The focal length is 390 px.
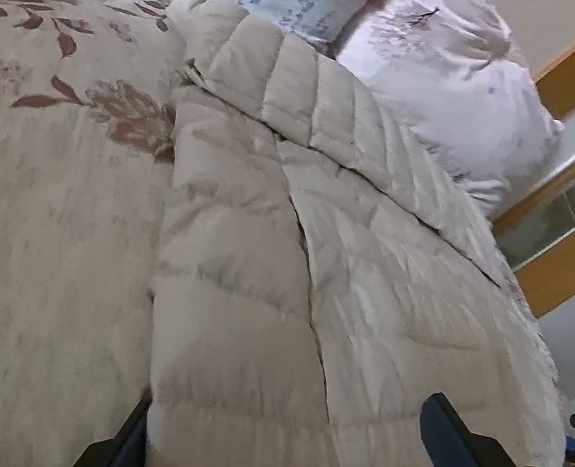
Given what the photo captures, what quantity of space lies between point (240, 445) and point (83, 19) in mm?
312

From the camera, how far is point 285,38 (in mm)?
337

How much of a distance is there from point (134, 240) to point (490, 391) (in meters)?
0.253

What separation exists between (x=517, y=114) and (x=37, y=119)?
0.736m

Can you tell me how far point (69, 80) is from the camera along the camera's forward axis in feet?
0.610

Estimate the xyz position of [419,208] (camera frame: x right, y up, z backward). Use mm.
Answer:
(125, 27, -355)

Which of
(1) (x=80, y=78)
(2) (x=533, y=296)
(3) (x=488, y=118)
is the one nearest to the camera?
(1) (x=80, y=78)

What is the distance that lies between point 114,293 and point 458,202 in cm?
44.9

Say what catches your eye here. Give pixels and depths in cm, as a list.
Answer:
- coat [328,280]: 18.9 cm

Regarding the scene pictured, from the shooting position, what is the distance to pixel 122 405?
10.5 cm

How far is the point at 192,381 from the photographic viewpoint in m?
0.108

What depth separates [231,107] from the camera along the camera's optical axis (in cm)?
24.4

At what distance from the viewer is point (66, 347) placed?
10.4cm

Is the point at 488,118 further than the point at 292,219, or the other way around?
the point at 488,118

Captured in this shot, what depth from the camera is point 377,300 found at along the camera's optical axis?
0.683ft

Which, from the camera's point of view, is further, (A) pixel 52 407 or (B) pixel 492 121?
(B) pixel 492 121

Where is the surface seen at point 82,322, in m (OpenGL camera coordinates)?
(-0.068, -0.027, -0.113)

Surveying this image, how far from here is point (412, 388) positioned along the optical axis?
7.31 inches
